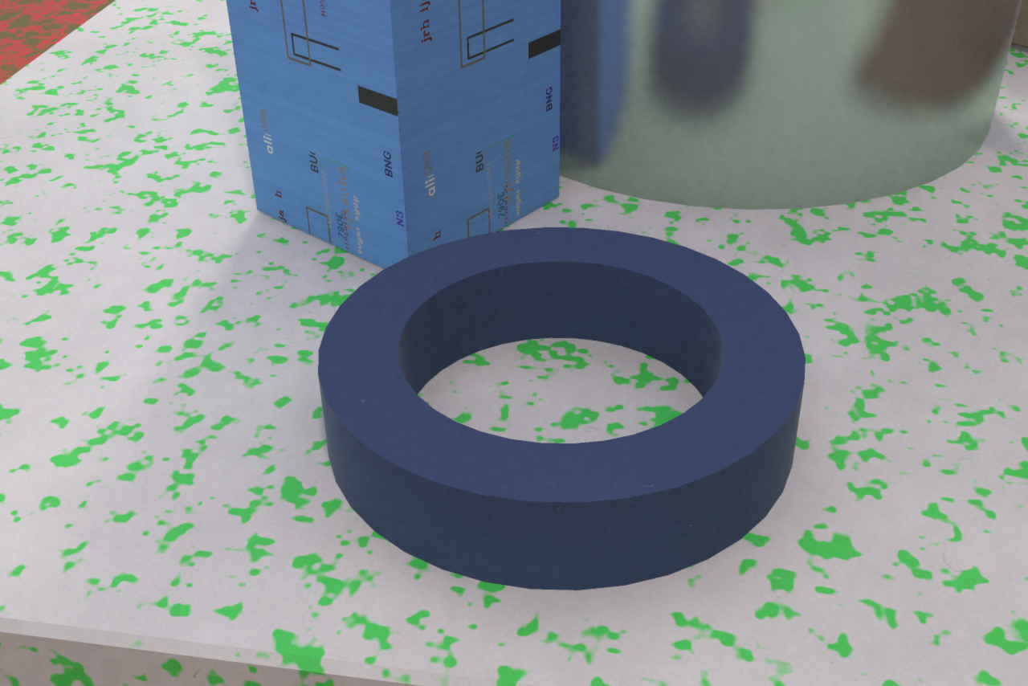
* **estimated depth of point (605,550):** 247 millimetres
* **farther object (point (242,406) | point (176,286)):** Point (176,286)
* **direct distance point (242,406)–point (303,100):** 98 millimetres
